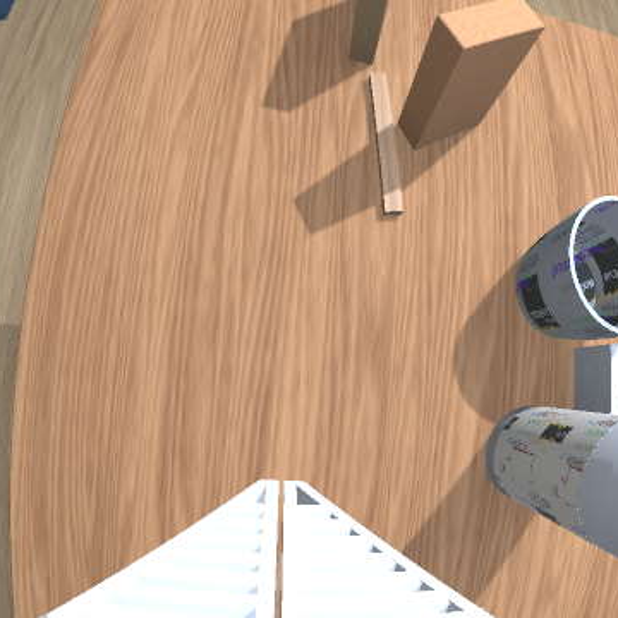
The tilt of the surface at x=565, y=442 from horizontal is 90°.
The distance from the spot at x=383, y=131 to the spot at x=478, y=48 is 0.119 metres.
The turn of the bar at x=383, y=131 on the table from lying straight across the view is 88°.
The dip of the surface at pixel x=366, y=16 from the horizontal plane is 90°.
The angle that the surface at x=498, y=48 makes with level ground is 90°.
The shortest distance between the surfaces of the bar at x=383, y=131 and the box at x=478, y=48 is 0.005 metres.
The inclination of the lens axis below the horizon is 82°.
